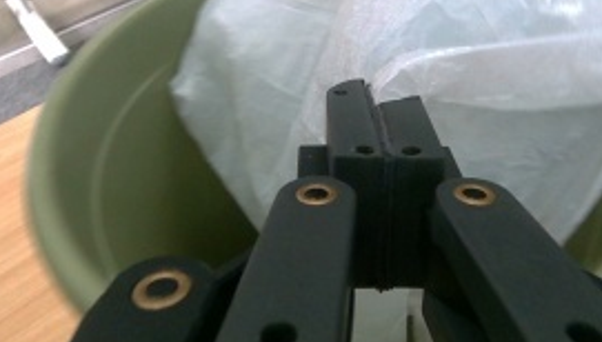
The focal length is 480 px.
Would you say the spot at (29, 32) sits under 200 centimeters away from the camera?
Yes

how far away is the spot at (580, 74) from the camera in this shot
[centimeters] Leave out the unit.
11.9

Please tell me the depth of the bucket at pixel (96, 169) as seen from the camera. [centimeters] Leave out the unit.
19.1

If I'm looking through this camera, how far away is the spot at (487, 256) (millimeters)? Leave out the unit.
61

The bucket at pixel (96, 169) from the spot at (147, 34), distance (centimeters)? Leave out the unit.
6.6

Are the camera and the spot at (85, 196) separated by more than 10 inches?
No

